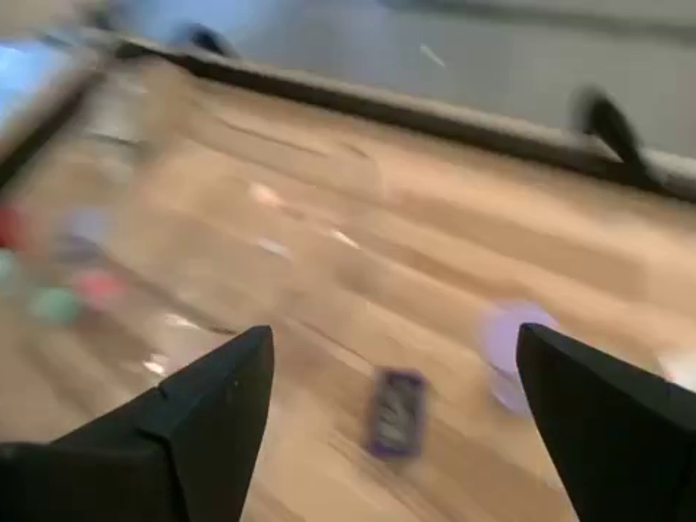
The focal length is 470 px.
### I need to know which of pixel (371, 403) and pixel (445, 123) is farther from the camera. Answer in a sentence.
It's pixel (445, 123).

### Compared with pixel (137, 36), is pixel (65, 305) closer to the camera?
yes

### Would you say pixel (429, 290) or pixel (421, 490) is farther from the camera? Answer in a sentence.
It's pixel (429, 290).

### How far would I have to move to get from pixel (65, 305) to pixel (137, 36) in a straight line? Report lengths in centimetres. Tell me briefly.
Straight line: 43.3 cm.

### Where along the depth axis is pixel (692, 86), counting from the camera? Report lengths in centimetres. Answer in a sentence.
Pixel (692, 86) sits about 48.0 cm away.

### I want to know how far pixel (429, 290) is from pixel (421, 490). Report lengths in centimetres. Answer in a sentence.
I'd say 15.4 cm.

